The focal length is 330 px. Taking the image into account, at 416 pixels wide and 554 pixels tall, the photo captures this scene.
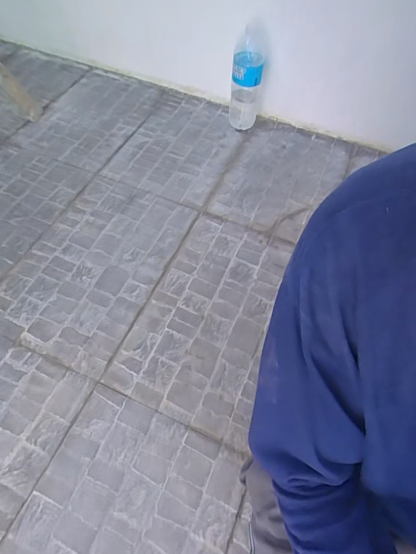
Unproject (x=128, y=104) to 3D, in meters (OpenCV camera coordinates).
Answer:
(-0.243, -0.528, 1.014)

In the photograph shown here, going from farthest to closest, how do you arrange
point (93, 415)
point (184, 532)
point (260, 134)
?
point (260, 134)
point (93, 415)
point (184, 532)

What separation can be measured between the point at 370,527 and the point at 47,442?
0.484m

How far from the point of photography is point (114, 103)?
3.294ft

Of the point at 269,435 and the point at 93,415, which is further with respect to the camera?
the point at 93,415

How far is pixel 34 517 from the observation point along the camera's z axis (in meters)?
0.488

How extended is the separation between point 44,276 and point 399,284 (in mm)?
689

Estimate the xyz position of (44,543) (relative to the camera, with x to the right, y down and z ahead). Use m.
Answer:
(-0.235, 0.381, 0.474)

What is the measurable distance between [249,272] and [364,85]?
0.720 m

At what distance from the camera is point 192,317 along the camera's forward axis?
0.662 m

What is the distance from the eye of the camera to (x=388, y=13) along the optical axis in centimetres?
81.4

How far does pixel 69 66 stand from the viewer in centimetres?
111.1

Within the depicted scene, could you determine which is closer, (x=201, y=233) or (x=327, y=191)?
(x=201, y=233)

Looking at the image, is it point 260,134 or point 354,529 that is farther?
point 260,134

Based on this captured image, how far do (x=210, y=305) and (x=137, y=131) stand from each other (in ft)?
1.905

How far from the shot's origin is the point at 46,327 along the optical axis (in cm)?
63.4

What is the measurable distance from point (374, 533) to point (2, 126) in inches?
45.87

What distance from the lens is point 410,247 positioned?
0.158 m

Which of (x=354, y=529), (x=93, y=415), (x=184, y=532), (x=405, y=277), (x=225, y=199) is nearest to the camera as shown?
(x=405, y=277)

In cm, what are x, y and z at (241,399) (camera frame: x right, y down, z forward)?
(5.9, 21.5, 57.9)

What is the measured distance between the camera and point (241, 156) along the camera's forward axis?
0.918 metres

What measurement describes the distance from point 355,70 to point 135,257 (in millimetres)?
813

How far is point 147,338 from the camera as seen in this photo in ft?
2.091
